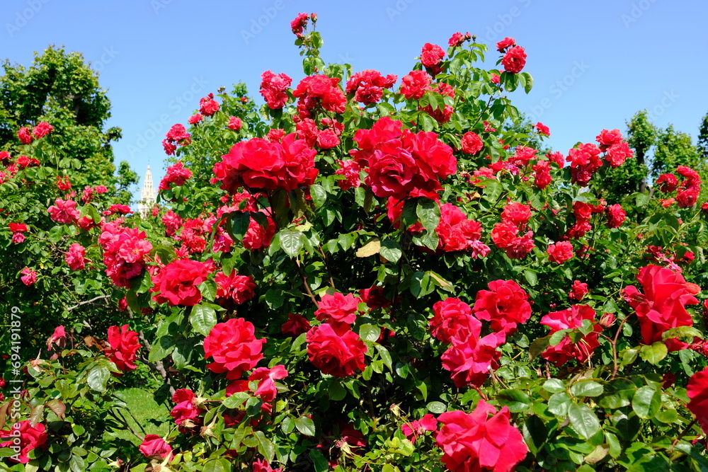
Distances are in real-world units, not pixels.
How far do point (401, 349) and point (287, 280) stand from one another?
0.60m

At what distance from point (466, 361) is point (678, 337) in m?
0.49

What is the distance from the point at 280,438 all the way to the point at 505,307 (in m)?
0.95

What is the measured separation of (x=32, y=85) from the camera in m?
16.0

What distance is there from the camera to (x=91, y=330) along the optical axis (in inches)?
164

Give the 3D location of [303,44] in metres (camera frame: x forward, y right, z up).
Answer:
(3.00, -0.32, 1.22)

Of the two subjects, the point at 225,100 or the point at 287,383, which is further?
the point at 225,100

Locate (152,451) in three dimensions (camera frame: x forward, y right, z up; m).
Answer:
(1.83, -0.78, -0.84)

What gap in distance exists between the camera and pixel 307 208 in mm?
1877

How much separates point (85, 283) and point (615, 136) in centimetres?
357

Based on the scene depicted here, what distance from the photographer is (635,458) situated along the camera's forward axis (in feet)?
3.39

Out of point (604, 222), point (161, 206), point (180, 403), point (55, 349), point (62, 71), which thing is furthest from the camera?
point (62, 71)

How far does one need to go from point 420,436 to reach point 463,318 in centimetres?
63

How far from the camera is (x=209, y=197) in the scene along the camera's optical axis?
13.5 ft

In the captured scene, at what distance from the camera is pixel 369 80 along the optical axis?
91.9 inches

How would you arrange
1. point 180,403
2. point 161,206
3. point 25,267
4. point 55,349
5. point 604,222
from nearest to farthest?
point 180,403, point 55,349, point 604,222, point 25,267, point 161,206

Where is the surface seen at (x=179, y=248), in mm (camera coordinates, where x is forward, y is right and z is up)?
(3305, -1226, -90)

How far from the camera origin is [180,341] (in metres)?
1.84

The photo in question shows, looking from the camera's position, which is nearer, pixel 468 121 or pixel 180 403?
pixel 180 403

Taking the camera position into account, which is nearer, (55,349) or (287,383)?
(287,383)

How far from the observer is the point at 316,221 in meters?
2.12

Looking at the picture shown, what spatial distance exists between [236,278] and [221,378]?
0.45m

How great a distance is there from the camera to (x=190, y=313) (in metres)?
1.72
